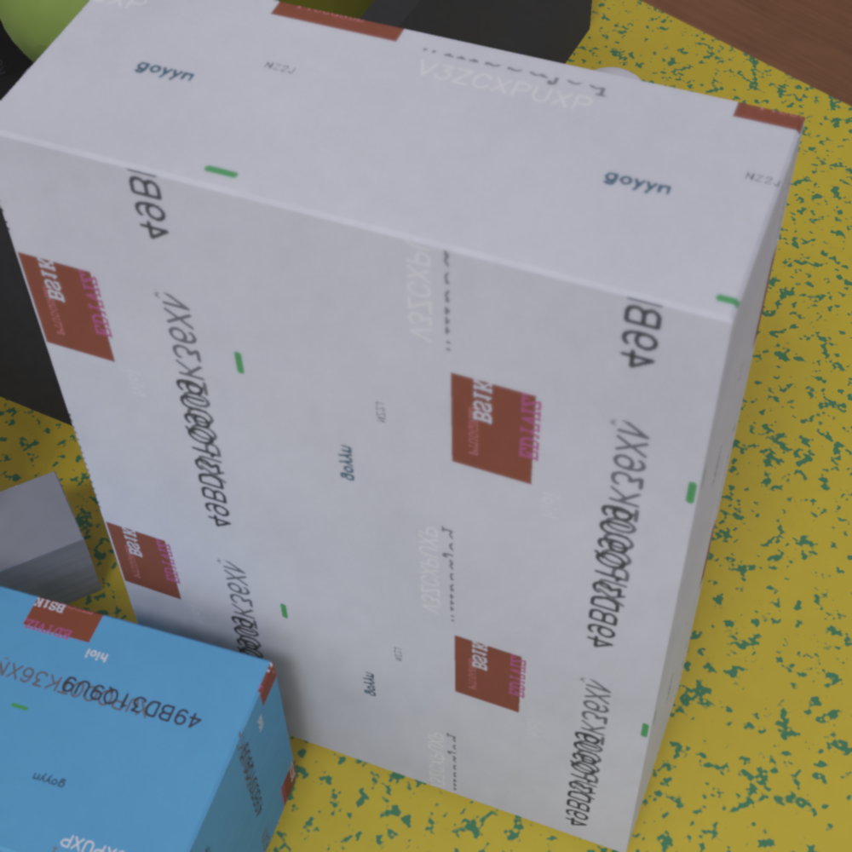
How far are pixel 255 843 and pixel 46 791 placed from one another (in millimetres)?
72

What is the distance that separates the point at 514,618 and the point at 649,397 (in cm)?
9.5

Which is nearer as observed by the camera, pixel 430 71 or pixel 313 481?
pixel 430 71

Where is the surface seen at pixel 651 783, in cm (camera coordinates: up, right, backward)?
(-10.7, 6.8, -44.4)

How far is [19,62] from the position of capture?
0.66 m

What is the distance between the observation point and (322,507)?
350 mm

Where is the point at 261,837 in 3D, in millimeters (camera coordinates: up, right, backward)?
(-118, -47, -424)

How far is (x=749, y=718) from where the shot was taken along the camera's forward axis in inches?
17.97

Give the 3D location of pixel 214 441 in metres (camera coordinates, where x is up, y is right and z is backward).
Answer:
(-0.004, -0.050, -0.346)

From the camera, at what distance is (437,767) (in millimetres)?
433

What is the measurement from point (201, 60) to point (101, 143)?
0.03 metres

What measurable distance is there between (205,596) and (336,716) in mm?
57

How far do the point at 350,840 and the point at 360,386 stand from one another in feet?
0.59

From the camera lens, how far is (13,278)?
18.95 inches

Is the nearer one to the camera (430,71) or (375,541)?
(430,71)

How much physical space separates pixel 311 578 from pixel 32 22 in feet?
0.74

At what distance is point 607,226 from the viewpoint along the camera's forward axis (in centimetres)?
27.0

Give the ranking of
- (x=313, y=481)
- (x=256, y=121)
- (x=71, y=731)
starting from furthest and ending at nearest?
(x=71, y=731) → (x=313, y=481) → (x=256, y=121)

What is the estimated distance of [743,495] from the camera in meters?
0.51

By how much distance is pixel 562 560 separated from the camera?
1.078 ft

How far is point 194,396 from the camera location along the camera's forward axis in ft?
1.10

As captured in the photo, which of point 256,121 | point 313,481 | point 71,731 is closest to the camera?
point 256,121

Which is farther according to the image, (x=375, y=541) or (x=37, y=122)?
(x=375, y=541)
